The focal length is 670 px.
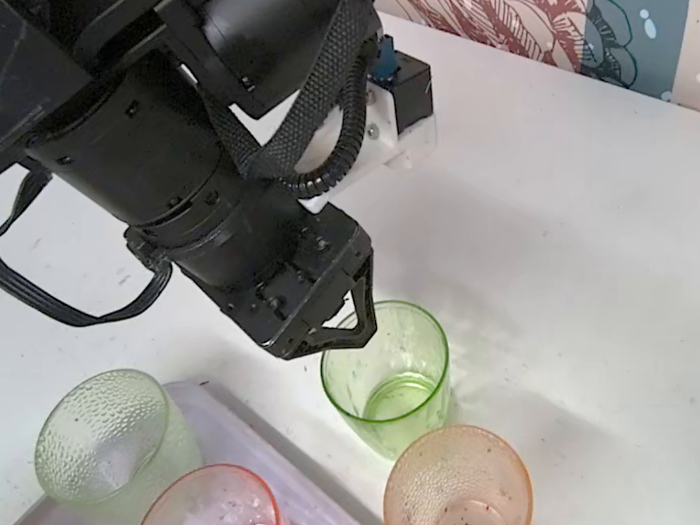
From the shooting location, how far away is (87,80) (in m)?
0.209

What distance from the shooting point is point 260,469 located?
0.445 m

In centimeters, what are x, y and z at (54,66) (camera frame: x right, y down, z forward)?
(-7.9, -5.1, 20.2)

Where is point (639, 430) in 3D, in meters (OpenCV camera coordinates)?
(0.183, 0.098, 0.399)

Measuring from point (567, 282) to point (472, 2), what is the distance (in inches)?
12.04

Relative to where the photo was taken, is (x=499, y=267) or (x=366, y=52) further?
(x=499, y=267)

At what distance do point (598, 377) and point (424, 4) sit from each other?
41.6cm

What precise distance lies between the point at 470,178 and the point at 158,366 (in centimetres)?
27.3

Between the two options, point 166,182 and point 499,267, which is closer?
point 166,182

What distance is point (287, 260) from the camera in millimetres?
306

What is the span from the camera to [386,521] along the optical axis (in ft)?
1.091

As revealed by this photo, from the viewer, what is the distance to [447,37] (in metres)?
0.658

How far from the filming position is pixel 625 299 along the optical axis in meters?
0.451

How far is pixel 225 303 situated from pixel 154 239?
0.163 feet

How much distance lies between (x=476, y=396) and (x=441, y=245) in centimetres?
12.2

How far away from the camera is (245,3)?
22.0 cm

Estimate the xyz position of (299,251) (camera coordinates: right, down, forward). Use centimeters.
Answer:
(-1.9, -0.5, 30.7)

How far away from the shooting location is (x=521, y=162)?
1.785 ft

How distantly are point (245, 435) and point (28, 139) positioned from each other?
0.276m

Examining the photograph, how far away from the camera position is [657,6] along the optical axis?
0.518m
